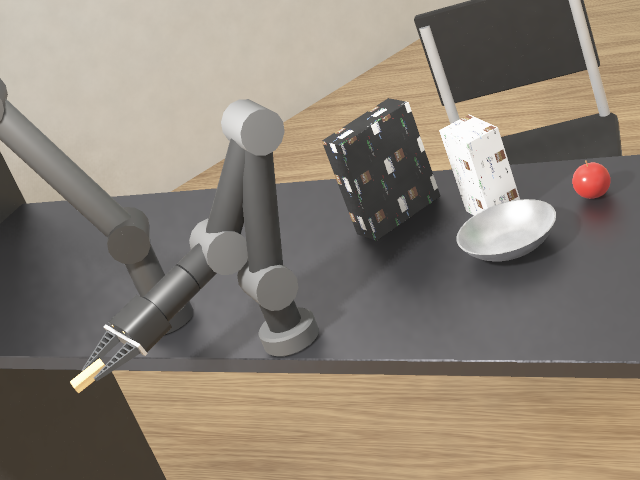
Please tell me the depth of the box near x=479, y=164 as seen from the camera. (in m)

about 2.17 metres

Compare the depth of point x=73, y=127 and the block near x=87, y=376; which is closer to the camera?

the block near x=87, y=376

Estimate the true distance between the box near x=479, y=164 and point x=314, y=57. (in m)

about 3.34 metres

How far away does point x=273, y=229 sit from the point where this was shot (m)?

about 2.02 metres

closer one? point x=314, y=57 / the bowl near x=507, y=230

the bowl near x=507, y=230

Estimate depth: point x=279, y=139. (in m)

about 1.97 metres

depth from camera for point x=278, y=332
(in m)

about 2.09 metres

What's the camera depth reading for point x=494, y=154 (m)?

about 2.17 metres

